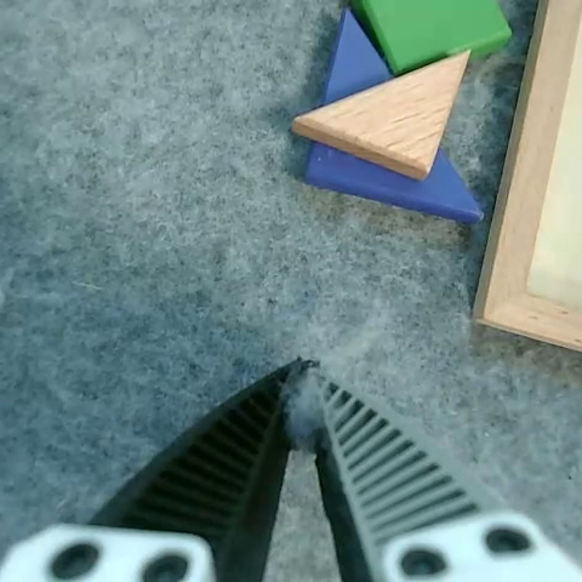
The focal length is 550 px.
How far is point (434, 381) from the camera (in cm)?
14.1
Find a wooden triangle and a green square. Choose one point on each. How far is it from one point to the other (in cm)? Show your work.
Wooden triangle: at (391, 124), depth ≈ 13.2 cm
Green square: at (417, 33), depth ≈ 14.5 cm
Difference in the image plane ≈ 2.9 cm
Depth difference = 14.5 - 13.2 = 1.3 cm
Total distance = sqrt(difference in the image plane^2 + depth difference^2) = sqrt(2.9^2 + 1.3^2) = 3.2 cm
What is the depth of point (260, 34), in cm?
15.0
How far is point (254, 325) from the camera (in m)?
0.139
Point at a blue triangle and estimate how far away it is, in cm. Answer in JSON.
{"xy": [441, 194], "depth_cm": 13.9}
